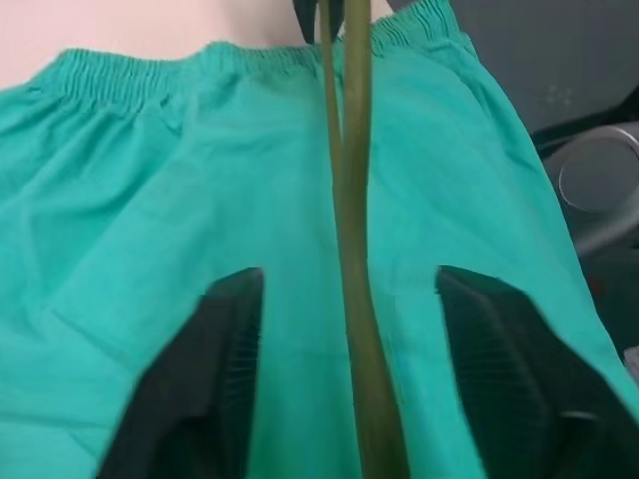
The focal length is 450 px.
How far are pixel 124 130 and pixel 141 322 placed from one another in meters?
0.102

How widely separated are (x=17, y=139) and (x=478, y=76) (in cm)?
22.6

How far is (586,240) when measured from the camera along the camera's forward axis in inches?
13.45

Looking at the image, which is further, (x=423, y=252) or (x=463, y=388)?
(x=423, y=252)

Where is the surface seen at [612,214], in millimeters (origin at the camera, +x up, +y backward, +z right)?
(18, -324, 211)

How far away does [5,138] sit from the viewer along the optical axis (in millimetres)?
215

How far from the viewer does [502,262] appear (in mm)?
161

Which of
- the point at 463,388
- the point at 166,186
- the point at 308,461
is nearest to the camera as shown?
the point at 463,388

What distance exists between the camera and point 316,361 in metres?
0.149

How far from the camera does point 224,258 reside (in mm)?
173

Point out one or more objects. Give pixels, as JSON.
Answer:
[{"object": "wire", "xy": [354, 195]}]

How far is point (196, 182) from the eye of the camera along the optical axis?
18.7cm

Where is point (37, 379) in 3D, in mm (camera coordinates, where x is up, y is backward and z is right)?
(-53, -166, -107)

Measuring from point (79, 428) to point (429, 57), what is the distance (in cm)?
22.0

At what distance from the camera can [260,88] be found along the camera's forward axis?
0.688ft

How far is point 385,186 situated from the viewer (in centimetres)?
17.9

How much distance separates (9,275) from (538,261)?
0.213 metres

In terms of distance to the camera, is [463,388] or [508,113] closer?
[463,388]
